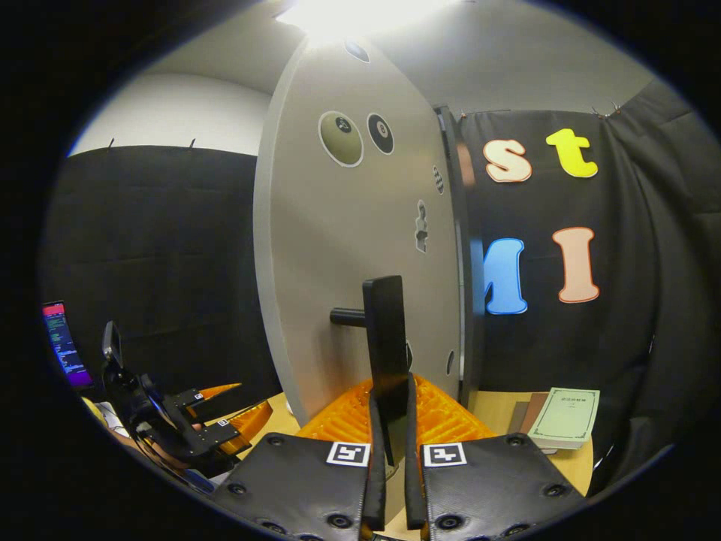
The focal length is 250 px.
Of the point at (375, 294) and the green booklet at pixel (566, 417), the camera is farther from the green booklet at pixel (566, 417).
Of the point at (517, 158) and the point at (464, 391), the camera is farther from the point at (517, 158).
Of the point at (512, 349) and the point at (384, 157), the camera is farther from the point at (512, 349).
Of the point at (452, 131) and the point at (362, 158), the camera is farther from the point at (452, 131).
The straight-line distance between the point at (384, 157) and the green booklet at pixel (566, 417) is 72 centimetres.
